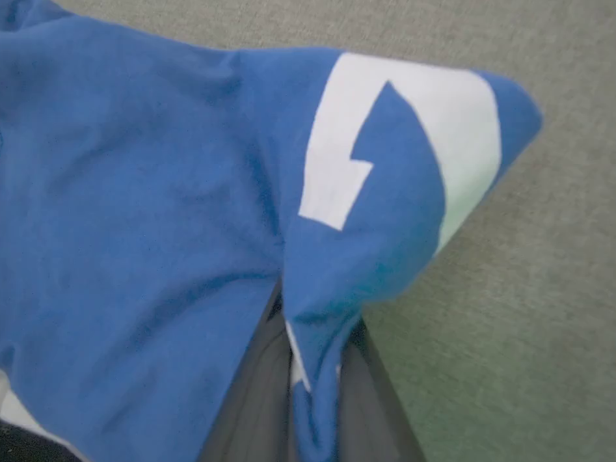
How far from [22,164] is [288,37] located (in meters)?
0.135

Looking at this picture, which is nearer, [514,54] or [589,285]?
[589,285]

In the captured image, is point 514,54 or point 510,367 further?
point 514,54

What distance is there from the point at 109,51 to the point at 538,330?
0.614 feet

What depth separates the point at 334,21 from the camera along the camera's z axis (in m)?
0.150

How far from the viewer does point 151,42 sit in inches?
4.92

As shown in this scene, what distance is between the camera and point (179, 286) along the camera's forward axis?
0.111 metres

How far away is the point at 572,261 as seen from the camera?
0.106m

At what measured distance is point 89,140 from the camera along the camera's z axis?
0.128 meters

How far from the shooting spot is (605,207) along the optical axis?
107mm

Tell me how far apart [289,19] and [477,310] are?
15.5 cm

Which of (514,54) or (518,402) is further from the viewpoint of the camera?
(514,54)

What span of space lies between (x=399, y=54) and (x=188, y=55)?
3.46 inches

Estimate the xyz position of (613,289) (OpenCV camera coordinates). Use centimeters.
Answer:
(10.1, 2.0, 10.2)

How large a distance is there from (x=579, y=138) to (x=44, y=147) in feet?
0.696

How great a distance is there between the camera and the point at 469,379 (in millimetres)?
107

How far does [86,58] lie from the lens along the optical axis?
0.125m

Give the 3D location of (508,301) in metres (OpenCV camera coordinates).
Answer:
(0.069, 0.024, 0.108)

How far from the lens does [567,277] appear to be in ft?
0.346

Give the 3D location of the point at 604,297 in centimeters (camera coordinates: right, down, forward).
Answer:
(9.8, 2.2, 10.2)

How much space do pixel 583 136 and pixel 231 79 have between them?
0.132 metres
